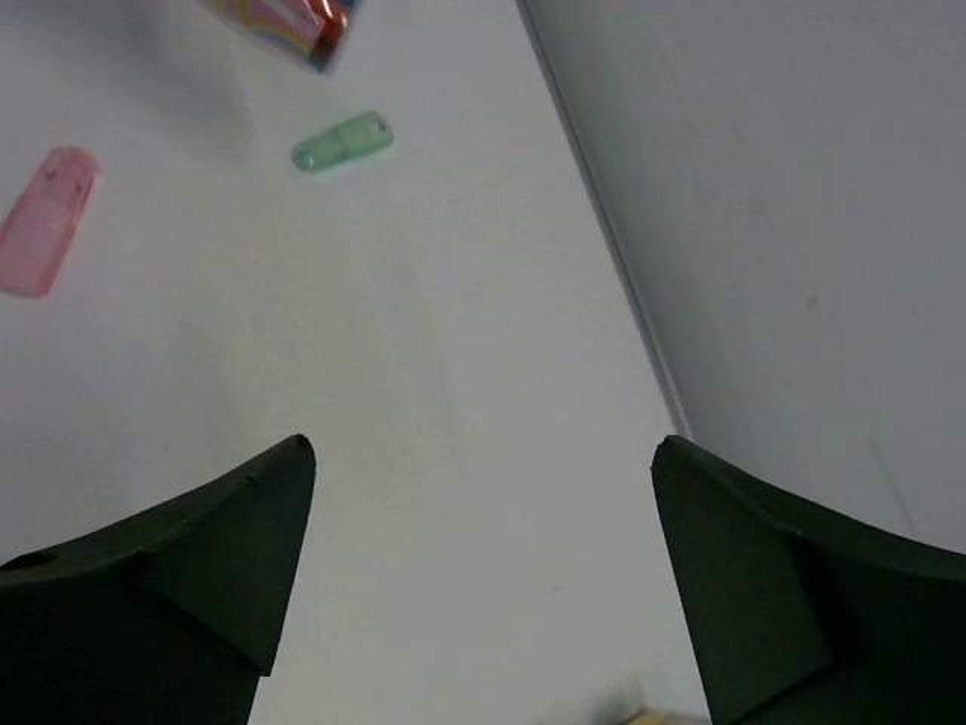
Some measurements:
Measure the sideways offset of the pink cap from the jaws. 8.4 inches to the left
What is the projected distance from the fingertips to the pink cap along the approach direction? 6.2 inches
